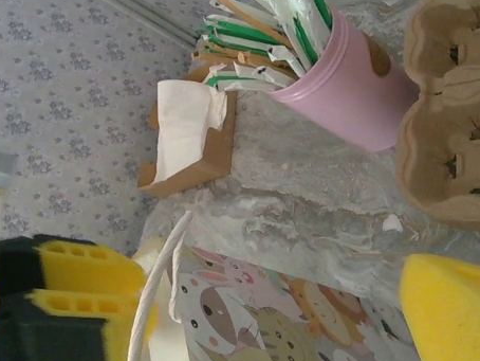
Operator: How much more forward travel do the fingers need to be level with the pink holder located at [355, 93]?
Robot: 29.9 cm
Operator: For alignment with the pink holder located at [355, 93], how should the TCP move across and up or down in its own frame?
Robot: 15.5 cm to the right and 7.3 cm down
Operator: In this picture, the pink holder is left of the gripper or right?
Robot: right
